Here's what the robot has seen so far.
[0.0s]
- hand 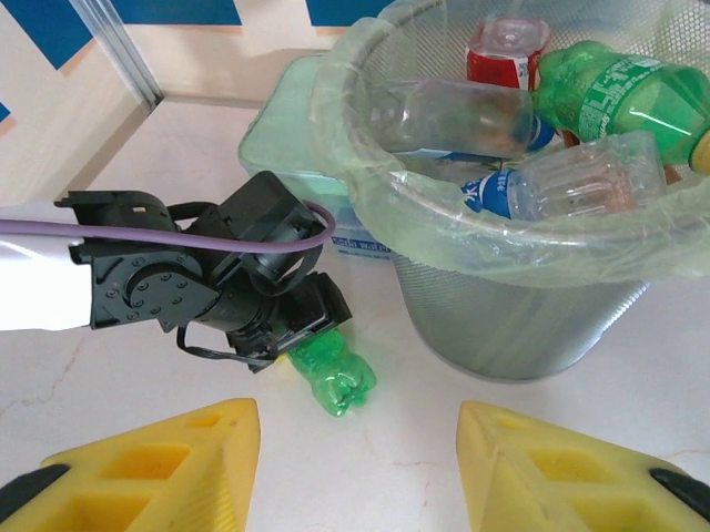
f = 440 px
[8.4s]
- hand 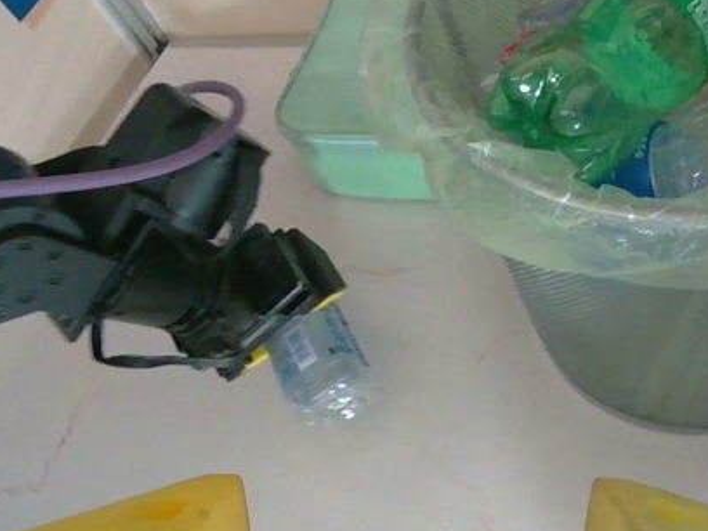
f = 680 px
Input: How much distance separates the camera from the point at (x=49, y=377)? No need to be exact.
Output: Its depth is about 0.68 metres.
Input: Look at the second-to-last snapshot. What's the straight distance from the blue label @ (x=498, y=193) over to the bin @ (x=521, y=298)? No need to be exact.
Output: approx 0.07 metres
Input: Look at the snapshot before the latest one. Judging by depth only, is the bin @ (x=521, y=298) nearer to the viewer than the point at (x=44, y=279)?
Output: no
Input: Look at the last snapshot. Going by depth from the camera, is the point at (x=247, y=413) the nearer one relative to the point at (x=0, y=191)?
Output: no
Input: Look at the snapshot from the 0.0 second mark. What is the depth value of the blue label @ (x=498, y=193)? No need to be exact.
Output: Looks like 0.26 metres.
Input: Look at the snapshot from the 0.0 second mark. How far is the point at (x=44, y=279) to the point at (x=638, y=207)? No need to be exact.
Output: Best guess: 0.30 metres.
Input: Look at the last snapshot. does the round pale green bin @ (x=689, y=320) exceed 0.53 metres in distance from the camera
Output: no
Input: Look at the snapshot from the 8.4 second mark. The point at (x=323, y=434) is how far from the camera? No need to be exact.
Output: I'd estimate 0.54 metres.
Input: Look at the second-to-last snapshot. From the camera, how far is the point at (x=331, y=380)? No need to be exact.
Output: About 0.42 metres from the camera.
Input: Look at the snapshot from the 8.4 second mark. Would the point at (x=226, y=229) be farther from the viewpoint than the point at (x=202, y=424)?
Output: no
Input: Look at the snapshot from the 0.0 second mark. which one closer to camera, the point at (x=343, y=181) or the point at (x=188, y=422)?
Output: It's the point at (x=188, y=422).
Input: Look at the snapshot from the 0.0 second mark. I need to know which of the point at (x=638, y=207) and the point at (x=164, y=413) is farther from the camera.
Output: The more distant is the point at (x=164, y=413).
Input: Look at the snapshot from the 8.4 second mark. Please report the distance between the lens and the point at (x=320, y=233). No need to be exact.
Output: The camera is 0.65 metres from the point at (x=320, y=233).
